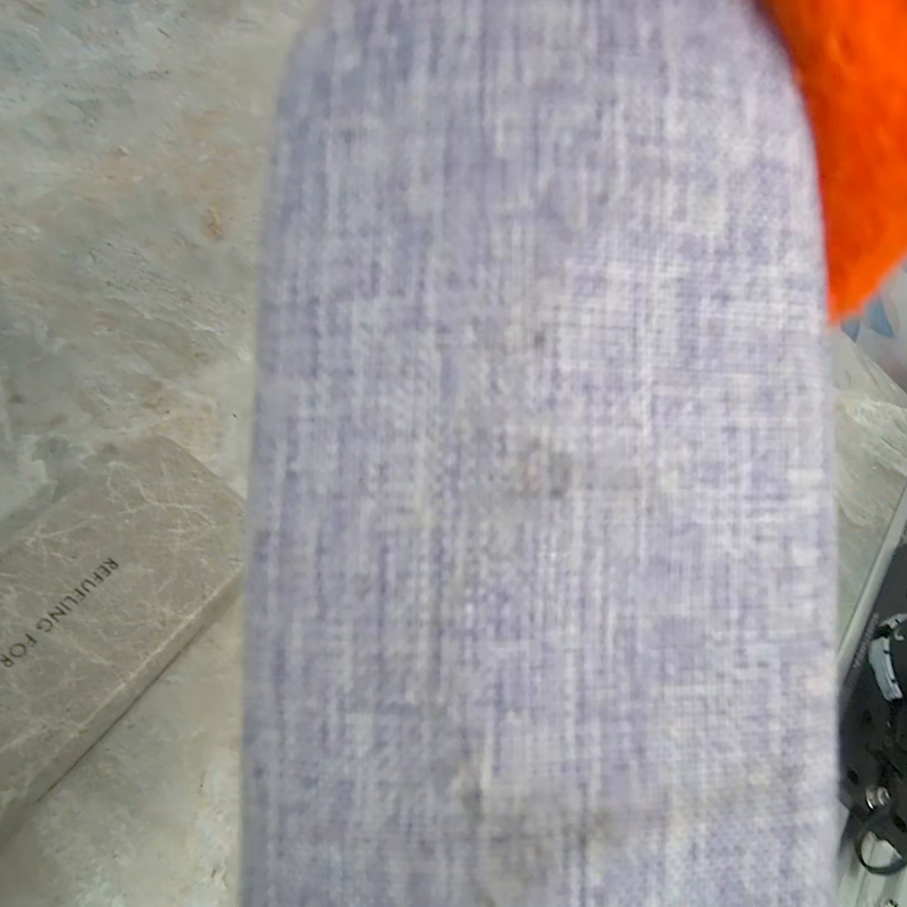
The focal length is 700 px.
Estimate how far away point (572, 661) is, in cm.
6.3
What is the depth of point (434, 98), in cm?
6.6
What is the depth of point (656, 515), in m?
0.065
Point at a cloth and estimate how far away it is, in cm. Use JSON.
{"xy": [544, 811], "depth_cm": 6.3}
